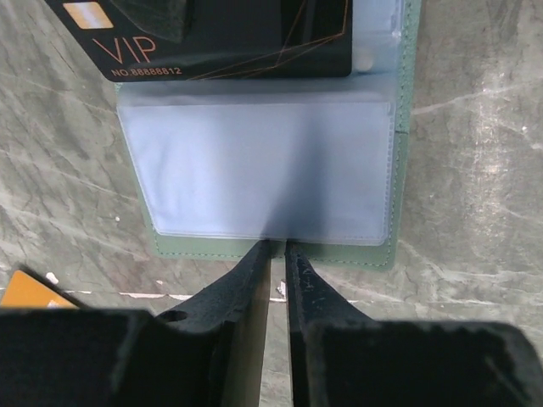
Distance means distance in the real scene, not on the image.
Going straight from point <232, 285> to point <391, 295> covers 88 mm.
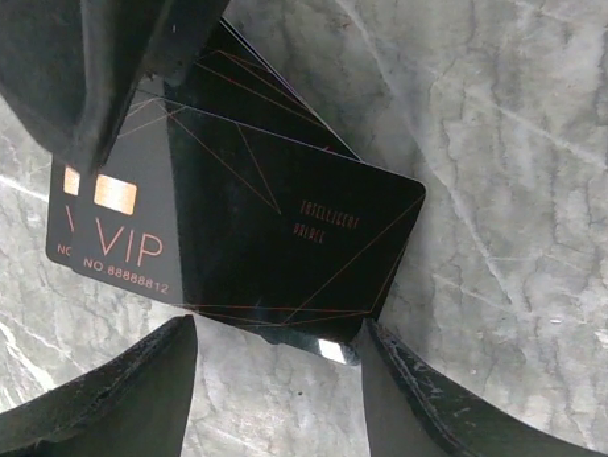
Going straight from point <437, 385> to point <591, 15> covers 86 mm.
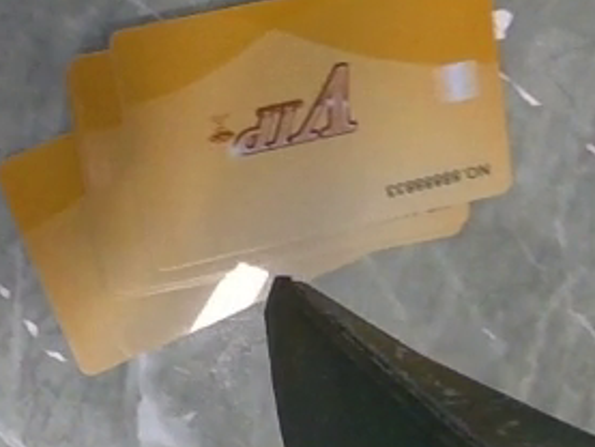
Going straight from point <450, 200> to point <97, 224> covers 81 mm.
